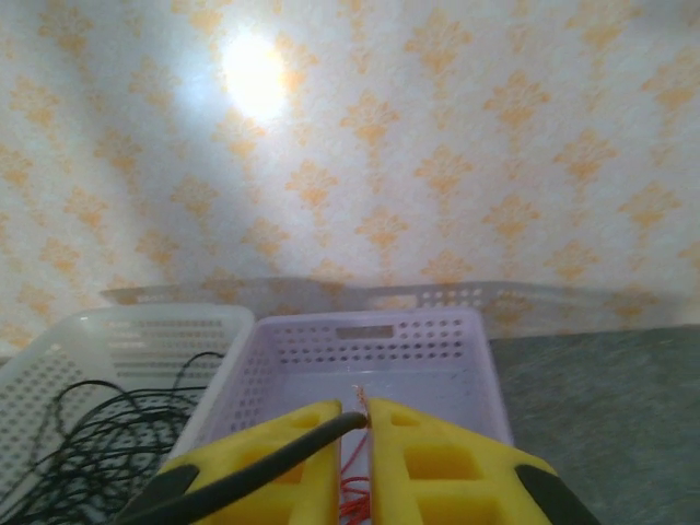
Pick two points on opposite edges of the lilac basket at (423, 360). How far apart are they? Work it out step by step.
True size ≈ 25.0 cm
Edge pixels: (229, 375), (496, 375)
Apparent size = 496 - 229 = 267 px
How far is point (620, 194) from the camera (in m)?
0.444
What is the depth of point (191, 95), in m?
0.437
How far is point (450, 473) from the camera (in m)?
0.072
